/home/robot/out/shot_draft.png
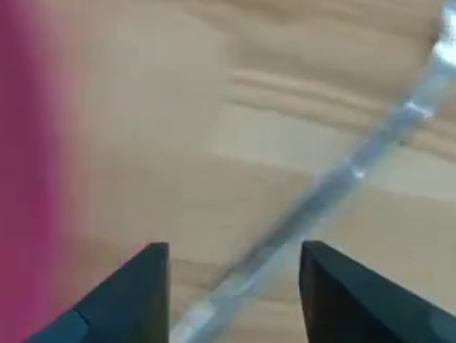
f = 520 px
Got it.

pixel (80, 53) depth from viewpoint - 16.5 cm.
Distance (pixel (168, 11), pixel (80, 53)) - 3.1 cm.
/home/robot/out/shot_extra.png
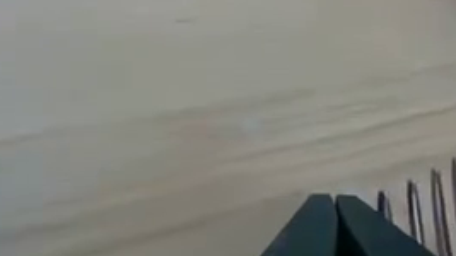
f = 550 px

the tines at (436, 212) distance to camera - 11.7 cm.
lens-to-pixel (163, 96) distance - 11.3 cm.
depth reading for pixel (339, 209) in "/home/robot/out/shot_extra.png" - 9.6 cm.
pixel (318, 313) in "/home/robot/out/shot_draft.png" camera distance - 9.5 cm.
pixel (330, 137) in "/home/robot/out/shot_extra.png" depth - 11.6 cm.
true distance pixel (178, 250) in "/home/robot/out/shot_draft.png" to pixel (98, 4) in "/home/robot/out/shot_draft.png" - 8.5 cm.
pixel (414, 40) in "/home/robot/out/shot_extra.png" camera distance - 12.3 cm.
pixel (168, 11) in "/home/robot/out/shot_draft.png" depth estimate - 16.6 cm.
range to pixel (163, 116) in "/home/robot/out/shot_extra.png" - 11.2 cm.
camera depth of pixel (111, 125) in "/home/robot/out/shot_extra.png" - 11.1 cm.
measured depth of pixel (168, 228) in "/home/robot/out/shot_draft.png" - 17.3 cm.
